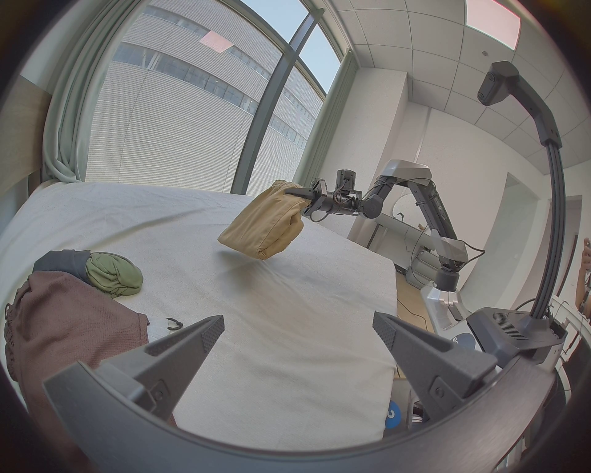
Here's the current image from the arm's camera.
Input: From the camera's point of view, is point (x=393, y=333) or point (x=334, y=101) farther away? Reply in plain English.
Output: Point (x=334, y=101).
Input: Which is nearest the camera out of point (x=381, y=252) and point (x=213, y=301)? Reply in plain English.
Output: Point (x=213, y=301) is nearer.
Input: What distance separates point (x=334, y=101) from point (x=213, y=301) (cm)? Reply in plain English.
Output: ~252 centimetres
Input: Which of these is closer to the viewer: point (x=397, y=155) or point (x=248, y=174)? Reply in plain English.
Output: Point (x=248, y=174) is nearer the lens.
